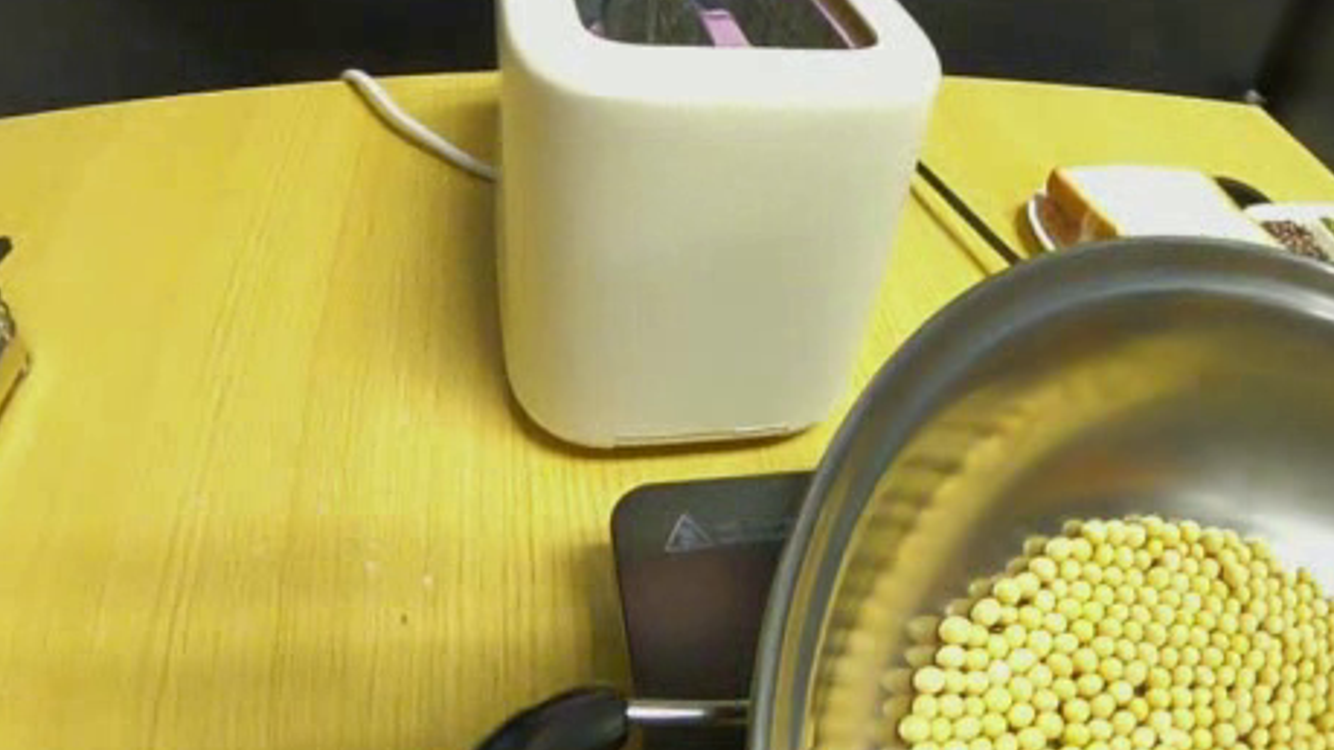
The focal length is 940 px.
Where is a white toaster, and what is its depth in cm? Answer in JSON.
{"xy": [713, 56], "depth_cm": 22.9}
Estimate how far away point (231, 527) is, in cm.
30.2
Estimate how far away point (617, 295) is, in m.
0.275
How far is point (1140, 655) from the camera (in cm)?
19.8
